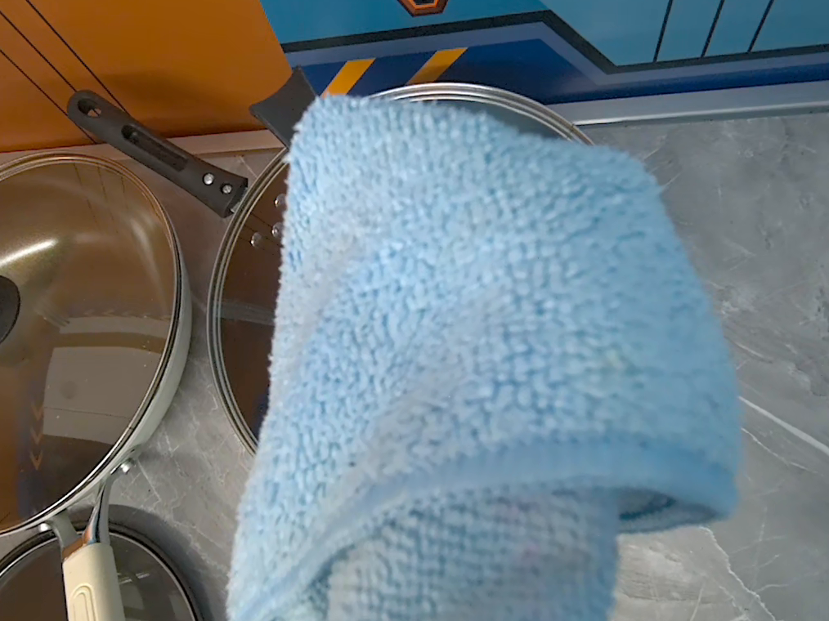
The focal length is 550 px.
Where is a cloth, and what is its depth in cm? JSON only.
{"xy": [474, 381], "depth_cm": 7.3}
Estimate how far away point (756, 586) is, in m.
0.365
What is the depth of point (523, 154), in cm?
8.4
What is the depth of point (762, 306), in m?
0.416
